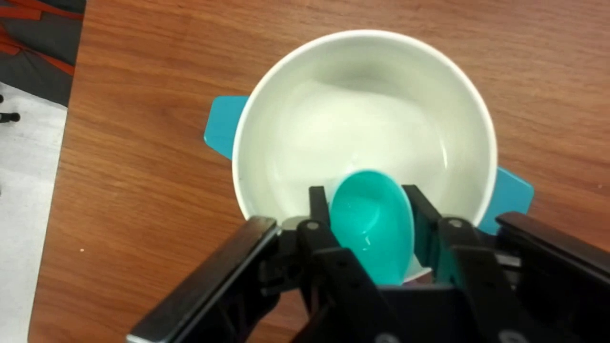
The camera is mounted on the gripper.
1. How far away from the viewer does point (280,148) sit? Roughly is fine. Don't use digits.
two hundred thirty-one millimetres
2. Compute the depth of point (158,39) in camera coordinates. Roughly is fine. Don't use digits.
two hundred forty-two millimetres
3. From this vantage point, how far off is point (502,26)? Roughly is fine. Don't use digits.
two hundred ten millimetres
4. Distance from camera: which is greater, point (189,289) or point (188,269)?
point (188,269)
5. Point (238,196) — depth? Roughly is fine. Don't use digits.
one hundred seventy-five millimetres
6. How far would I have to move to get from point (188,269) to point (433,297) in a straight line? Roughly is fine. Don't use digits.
two hundred two millimetres
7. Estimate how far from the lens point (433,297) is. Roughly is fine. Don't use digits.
ninety-three millimetres
